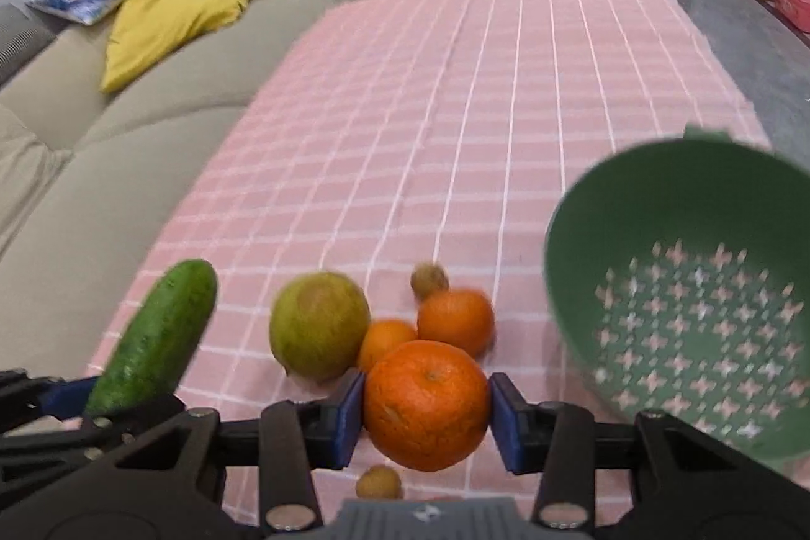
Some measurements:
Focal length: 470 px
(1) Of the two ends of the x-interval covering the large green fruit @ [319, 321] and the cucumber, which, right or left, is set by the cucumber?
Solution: Left
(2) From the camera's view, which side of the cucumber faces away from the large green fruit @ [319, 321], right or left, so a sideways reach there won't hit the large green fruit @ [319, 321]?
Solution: Left
